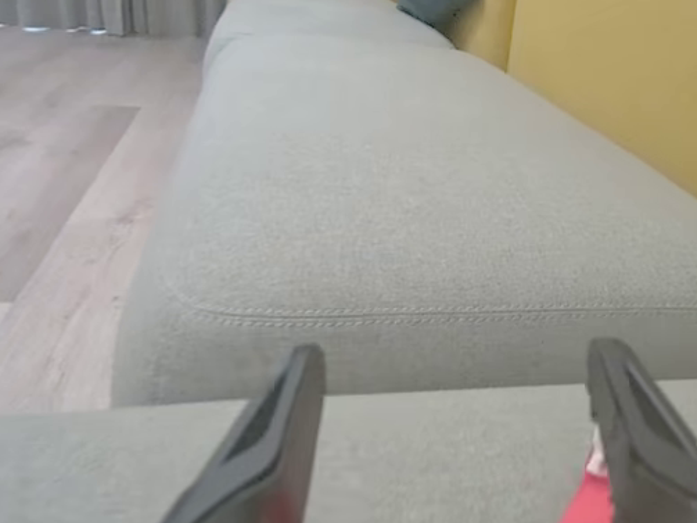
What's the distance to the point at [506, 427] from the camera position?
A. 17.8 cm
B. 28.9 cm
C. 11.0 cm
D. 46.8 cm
B.
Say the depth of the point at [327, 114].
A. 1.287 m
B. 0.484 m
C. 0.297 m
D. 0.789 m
D.
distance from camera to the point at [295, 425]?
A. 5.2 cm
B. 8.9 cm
B.
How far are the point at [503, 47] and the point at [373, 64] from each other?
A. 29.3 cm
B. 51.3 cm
B.
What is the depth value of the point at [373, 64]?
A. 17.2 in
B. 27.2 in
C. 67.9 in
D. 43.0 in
D.
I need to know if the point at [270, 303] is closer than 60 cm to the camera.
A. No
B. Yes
B.
